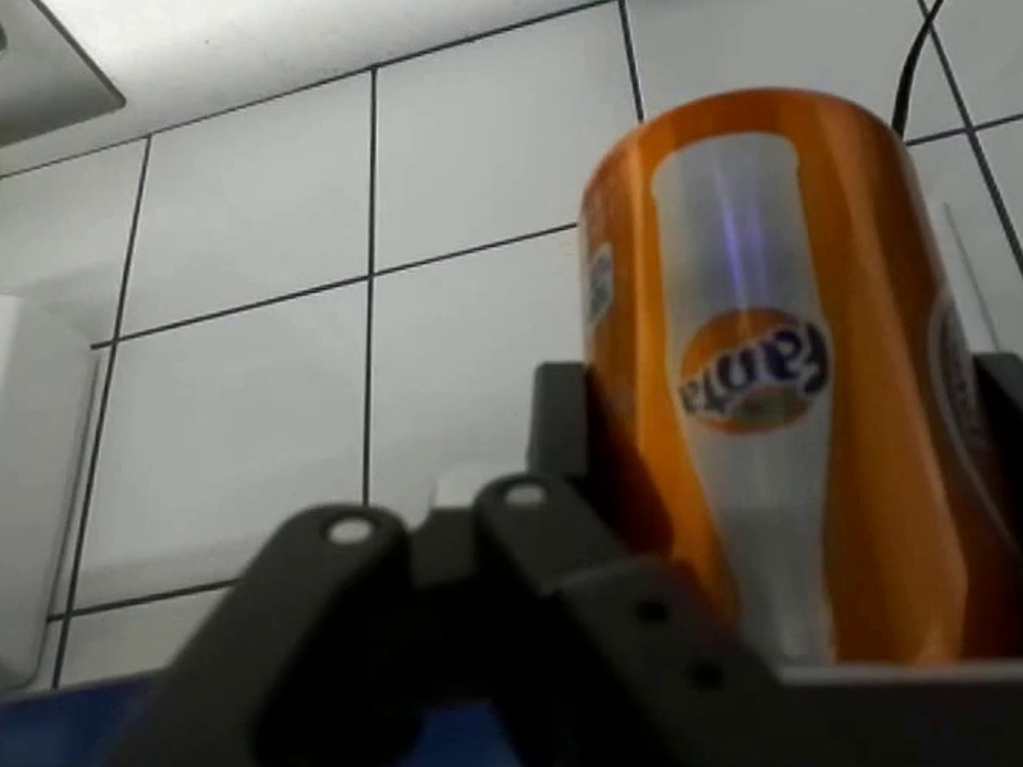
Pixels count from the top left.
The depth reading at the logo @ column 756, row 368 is 13.8 cm.
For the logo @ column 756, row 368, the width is 1.9 cm.
